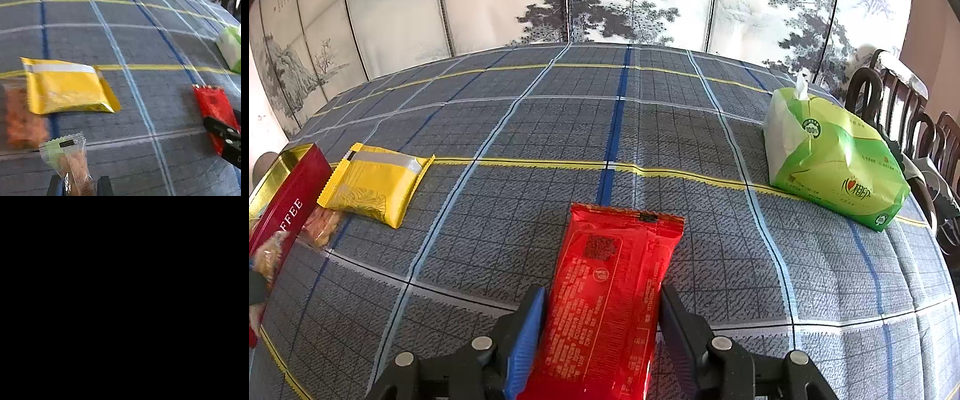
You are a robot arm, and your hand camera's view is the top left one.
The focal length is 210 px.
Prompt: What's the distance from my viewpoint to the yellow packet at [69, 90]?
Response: The camera is 20.6 cm from the yellow packet at [69, 90].

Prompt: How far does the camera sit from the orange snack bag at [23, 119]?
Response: It's roughly 17.7 cm from the lens.

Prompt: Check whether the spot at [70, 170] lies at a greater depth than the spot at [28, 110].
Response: no

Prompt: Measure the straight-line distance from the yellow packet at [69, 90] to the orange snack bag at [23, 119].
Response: Around 5.4 cm, point to point.

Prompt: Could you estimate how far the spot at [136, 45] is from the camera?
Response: The camera is 32.6 cm from the spot at [136, 45].

